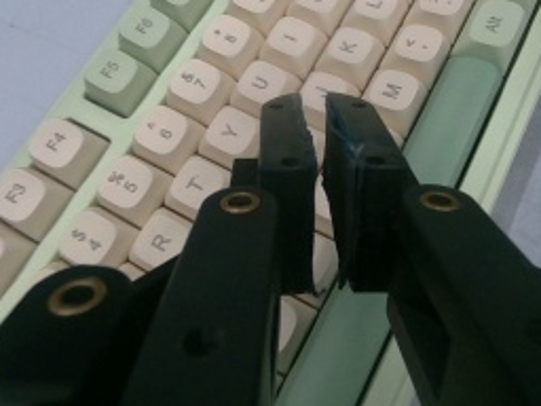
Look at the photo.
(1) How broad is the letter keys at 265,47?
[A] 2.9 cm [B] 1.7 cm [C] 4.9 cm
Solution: [B] 1.7 cm
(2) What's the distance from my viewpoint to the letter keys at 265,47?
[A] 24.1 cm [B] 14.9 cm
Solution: [B] 14.9 cm
